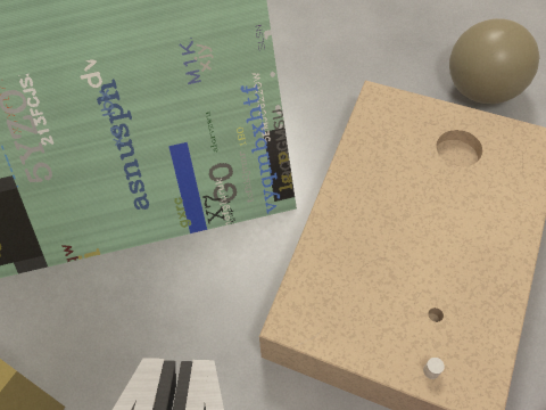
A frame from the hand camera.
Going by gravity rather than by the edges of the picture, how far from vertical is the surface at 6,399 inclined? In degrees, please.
about 0 degrees
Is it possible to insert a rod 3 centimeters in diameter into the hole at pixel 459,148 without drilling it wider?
no
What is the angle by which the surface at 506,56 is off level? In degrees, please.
about 36 degrees
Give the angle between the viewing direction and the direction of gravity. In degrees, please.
about 30 degrees
